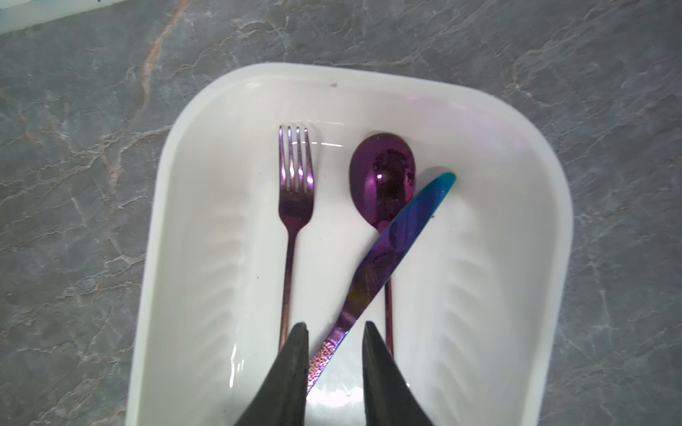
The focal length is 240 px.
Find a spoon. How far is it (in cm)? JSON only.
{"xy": [382, 162], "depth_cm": 13.0}
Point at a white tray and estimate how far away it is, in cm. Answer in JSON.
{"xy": [491, 298], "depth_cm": 11.5}
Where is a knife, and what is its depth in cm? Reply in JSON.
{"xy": [384, 256], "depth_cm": 14.8}
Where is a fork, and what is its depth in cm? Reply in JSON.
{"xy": [297, 188], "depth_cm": 15.5}
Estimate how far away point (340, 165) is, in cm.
15.6
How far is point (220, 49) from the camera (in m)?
0.166
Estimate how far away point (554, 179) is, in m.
0.086
